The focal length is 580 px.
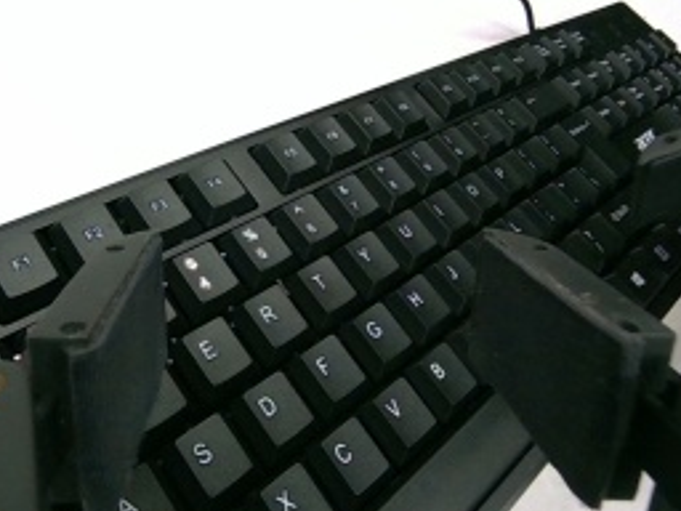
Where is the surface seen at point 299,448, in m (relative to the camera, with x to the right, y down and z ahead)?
(-0.010, 0.046, 0.138)

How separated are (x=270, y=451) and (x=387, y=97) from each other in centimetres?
13.5

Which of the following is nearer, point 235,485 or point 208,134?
point 235,485

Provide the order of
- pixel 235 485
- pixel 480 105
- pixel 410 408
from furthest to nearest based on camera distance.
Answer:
pixel 480 105 > pixel 410 408 > pixel 235 485

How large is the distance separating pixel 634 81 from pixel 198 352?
0.28 meters

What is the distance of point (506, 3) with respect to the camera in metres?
0.35

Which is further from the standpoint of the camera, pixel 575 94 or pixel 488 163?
pixel 575 94

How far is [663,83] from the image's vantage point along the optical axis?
1.044ft

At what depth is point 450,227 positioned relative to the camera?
19.3cm

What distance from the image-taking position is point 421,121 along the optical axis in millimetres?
216

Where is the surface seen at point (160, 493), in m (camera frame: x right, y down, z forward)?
(-0.037, 0.049, 0.117)

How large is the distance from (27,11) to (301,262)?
141 mm

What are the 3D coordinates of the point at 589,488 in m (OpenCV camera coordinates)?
(0.027, 0.026, 0.068)

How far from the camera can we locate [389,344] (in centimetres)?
15.9

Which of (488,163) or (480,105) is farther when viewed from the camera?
(480,105)

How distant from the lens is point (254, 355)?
0.14 m

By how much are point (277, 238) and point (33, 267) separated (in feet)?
0.21

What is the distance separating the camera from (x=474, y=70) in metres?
0.25

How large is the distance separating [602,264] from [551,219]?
0.02 metres

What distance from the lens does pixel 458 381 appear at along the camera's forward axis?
16.3 cm

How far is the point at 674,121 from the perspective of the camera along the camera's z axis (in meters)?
0.30

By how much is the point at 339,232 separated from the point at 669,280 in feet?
0.46

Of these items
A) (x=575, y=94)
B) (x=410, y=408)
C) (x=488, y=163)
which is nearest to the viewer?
(x=410, y=408)
